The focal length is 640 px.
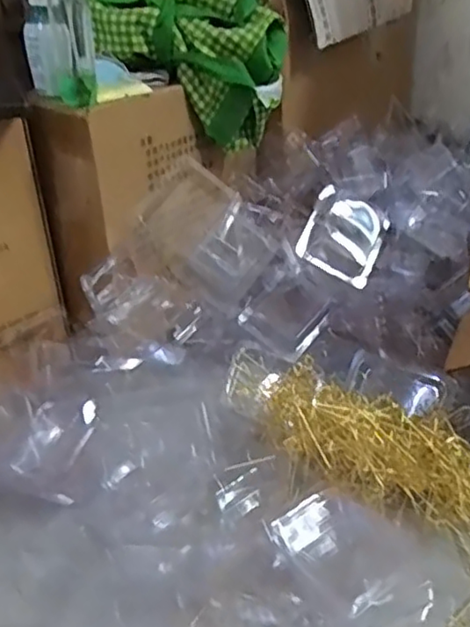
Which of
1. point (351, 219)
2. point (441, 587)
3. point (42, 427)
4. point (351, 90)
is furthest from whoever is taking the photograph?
point (351, 90)

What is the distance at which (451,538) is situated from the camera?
468 millimetres

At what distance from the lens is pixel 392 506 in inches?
18.55

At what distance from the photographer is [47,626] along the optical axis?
0.428 metres

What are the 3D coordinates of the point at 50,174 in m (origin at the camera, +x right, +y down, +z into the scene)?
(-0.172, -0.129, 0.612)

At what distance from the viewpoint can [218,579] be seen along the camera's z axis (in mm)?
446

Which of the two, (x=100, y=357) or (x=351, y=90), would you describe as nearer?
(x=100, y=357)

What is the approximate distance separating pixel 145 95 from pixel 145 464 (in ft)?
1.137

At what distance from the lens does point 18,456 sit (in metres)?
0.542

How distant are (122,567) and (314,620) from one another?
140 mm

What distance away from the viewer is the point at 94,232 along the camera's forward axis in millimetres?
630

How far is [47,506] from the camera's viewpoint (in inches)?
20.29

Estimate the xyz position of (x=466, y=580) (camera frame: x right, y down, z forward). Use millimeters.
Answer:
(166, 190, 444)

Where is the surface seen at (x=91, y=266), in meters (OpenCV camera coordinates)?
(-0.140, -0.046, 0.637)

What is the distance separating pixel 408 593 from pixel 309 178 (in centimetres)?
45.3

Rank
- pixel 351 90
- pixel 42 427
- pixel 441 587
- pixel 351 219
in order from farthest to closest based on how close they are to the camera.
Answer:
1. pixel 351 90
2. pixel 351 219
3. pixel 42 427
4. pixel 441 587

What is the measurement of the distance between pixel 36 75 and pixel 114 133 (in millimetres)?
90

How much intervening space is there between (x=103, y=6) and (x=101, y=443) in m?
0.442

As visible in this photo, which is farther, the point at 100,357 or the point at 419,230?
the point at 419,230

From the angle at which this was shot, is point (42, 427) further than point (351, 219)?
No

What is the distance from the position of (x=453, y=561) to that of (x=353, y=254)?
0.291 metres

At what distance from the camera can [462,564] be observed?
0.455 metres

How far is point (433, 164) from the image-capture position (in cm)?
71.1
